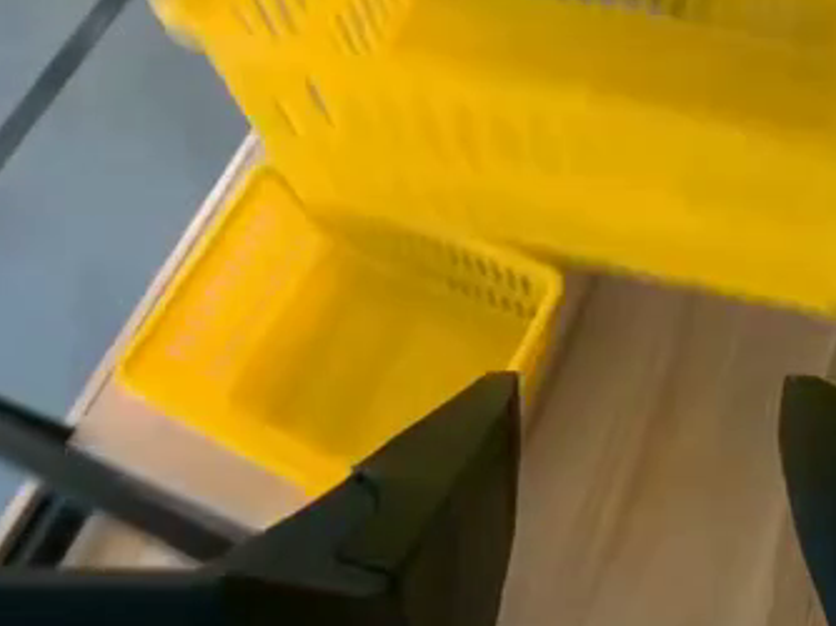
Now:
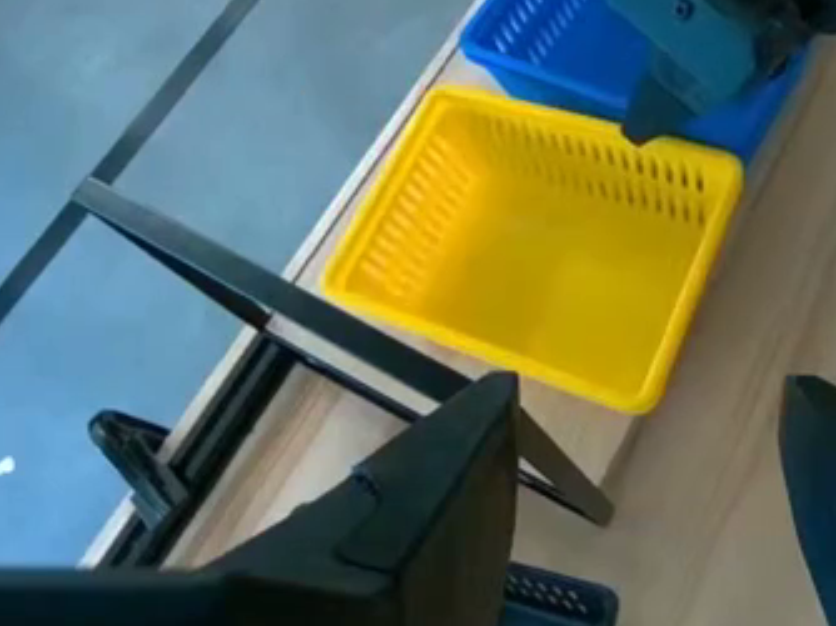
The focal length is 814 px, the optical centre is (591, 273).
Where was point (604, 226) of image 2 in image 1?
[438, 303]
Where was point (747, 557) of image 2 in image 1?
out of view
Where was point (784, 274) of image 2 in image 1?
[634, 336]
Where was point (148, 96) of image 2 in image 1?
out of view
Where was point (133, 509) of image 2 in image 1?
out of view
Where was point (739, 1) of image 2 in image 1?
moved
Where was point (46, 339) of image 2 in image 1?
out of view
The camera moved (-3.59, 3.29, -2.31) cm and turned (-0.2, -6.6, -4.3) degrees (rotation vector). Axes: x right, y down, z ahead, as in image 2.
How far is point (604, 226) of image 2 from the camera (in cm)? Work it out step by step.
Same point in image 1: (438, 303)
Lens distortion: small
Without the rotation = (438, 303) rotated by (0.2, 6.6, 4.3) degrees = (532, 292)
Parallax in x = 532 - 604 = -72 px
Pixels from centre = 532 - 591 = -59 px
Depth = (focal length · move right - pixels from centre · move ahead) / parallax = (814 · (-3.59) - (-59) · (-2.31)) / (-72) = (-2922.26 - 136.29) / (-72) = -3058.55 / (-72) = 42.5 cm
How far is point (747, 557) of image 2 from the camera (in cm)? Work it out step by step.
Same point in image 1: out of view, so can't triangulate
Depth ≈ 37.1 cm
